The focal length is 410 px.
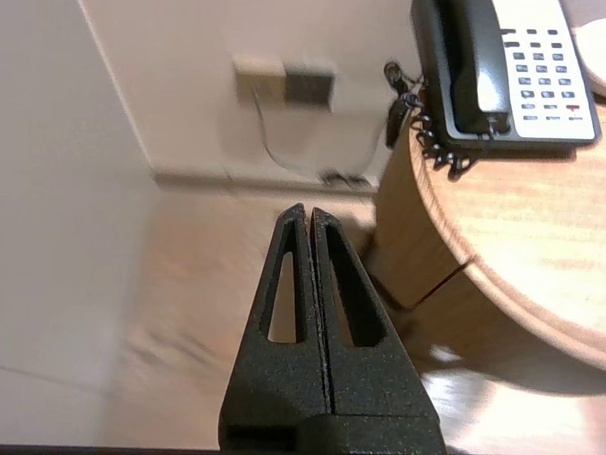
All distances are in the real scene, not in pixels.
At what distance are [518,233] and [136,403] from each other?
0.824 m

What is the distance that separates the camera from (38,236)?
55.3cm

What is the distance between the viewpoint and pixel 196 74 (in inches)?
30.51

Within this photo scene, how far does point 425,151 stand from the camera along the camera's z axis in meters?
0.396

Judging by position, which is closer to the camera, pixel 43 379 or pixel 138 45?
pixel 43 379

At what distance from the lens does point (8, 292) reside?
493mm

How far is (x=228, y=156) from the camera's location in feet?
3.257

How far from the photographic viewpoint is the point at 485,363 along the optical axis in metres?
0.443

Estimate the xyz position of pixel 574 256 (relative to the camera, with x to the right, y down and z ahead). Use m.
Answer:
(0.239, 0.025, 0.377)

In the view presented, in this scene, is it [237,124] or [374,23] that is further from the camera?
[237,124]

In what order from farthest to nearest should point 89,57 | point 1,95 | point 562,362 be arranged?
point 89,57 > point 1,95 > point 562,362

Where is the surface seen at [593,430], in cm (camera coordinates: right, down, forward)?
(61.3, 43.1, 90.1)

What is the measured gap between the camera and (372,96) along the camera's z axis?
0.807 metres

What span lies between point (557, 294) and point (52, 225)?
0.639 meters

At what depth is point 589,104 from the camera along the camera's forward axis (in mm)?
404

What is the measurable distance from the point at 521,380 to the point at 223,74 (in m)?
0.676

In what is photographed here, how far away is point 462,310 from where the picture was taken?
40.2 cm

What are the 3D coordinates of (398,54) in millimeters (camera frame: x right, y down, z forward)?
(164, -300, 723)

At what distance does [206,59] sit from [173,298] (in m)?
0.554

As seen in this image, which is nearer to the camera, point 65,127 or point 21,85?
point 21,85

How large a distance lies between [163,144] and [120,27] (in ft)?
1.079

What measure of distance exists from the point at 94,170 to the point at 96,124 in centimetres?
8.5

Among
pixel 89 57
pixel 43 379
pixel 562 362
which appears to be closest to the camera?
pixel 562 362
